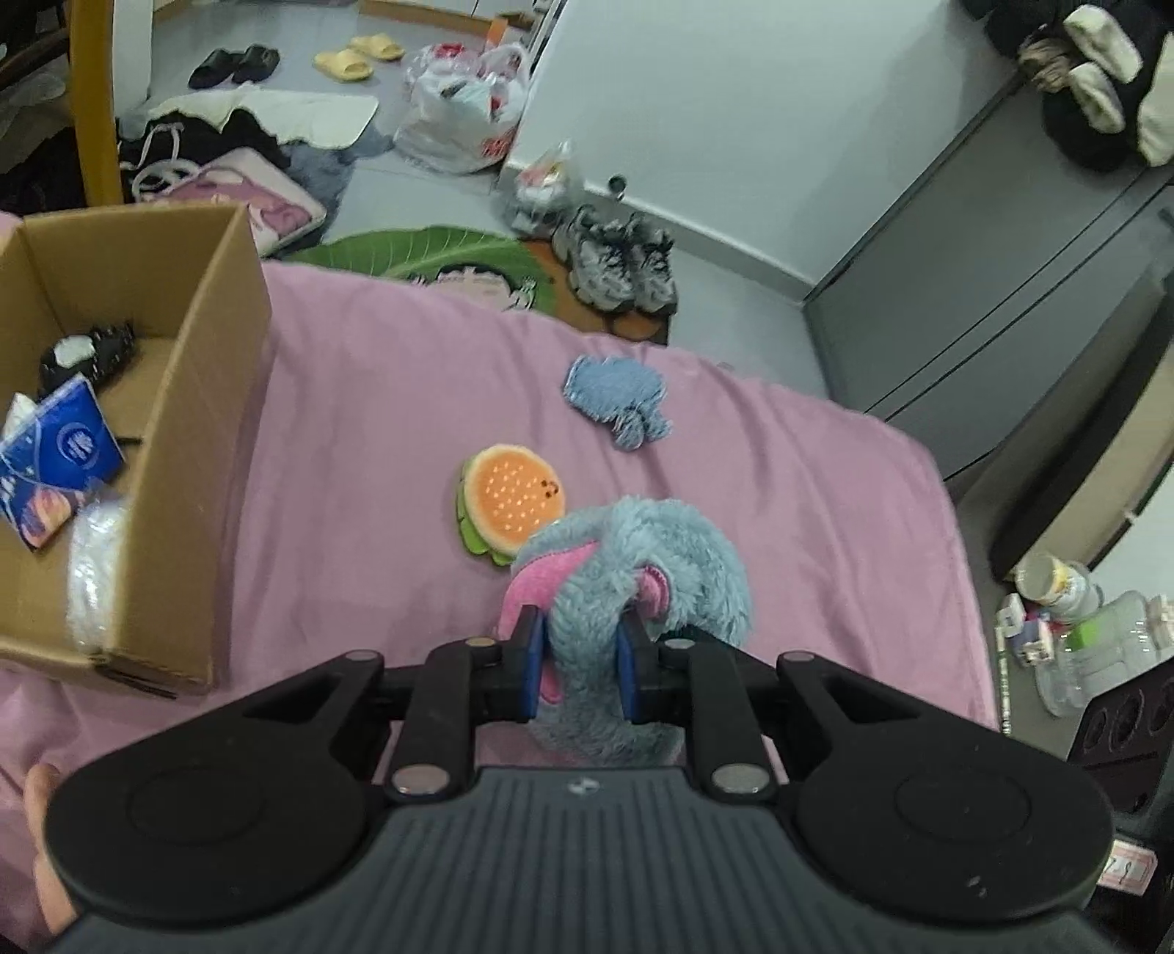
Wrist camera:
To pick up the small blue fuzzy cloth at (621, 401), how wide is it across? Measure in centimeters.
It measures about 7.1 cm.
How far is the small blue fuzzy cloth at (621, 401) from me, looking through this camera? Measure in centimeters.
31.1 cm or so.
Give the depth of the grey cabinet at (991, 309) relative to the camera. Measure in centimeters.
It's about 81.9 cm away.
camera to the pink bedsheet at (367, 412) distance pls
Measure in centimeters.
About 27.4 cm.
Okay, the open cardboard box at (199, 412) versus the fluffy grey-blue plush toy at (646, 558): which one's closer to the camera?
The fluffy grey-blue plush toy is nearer the lens.
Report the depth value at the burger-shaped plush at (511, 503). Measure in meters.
Around 0.257 m.
